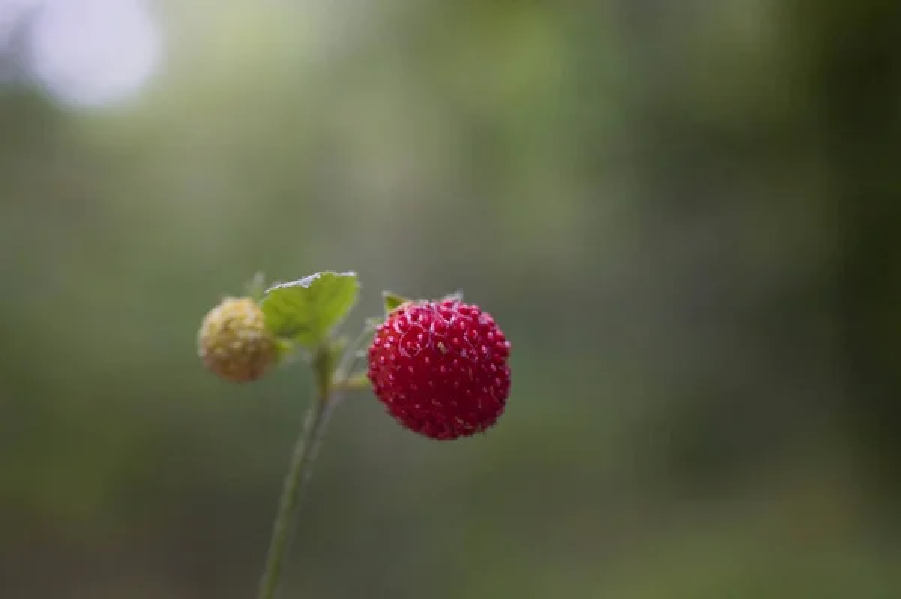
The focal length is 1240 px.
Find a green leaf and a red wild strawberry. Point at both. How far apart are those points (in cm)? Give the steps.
Green leaf: pixel (310, 307), depth ≈ 10.9 cm
Red wild strawberry: pixel (440, 368), depth ≈ 10.2 cm
Gap in the image plane ≈ 1.3 cm
Depth gap = 10.9 - 10.2 = 0.7 cm
Distance = sqrt(gap in the image plane^2 + depth gap^2) = sqrt(1.3^2 + 0.7^2) = 1.5 cm
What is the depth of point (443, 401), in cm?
10.2
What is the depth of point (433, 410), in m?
0.103
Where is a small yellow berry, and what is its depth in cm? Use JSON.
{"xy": [236, 341], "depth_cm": 10.8}
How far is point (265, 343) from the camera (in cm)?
11.0
